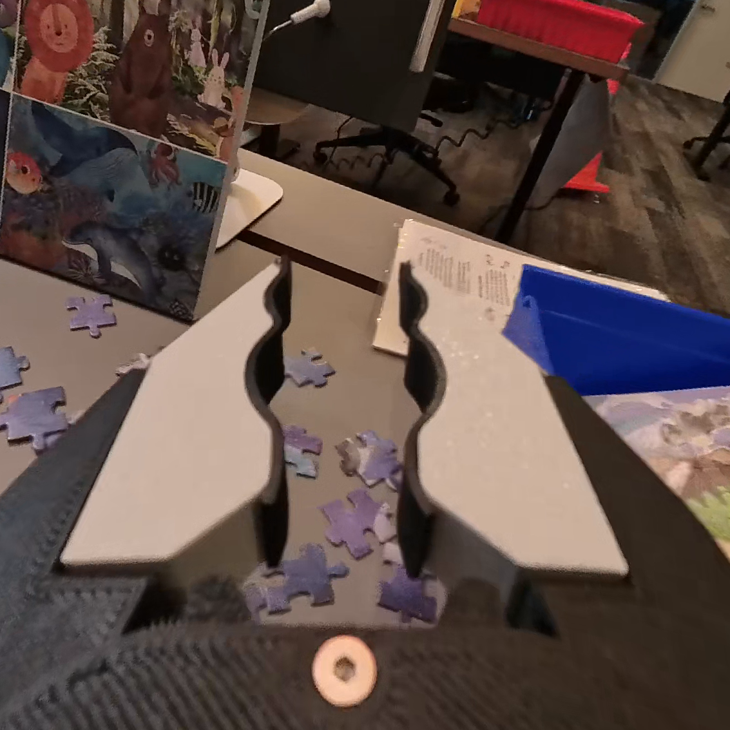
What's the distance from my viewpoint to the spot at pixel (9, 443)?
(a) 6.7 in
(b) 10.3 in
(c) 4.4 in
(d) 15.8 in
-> b
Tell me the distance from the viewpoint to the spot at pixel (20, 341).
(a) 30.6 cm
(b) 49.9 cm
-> a
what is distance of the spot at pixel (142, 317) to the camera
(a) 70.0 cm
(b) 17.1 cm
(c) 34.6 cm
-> c
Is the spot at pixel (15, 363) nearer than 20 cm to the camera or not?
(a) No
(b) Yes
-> a
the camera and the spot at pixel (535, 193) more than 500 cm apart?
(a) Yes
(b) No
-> b
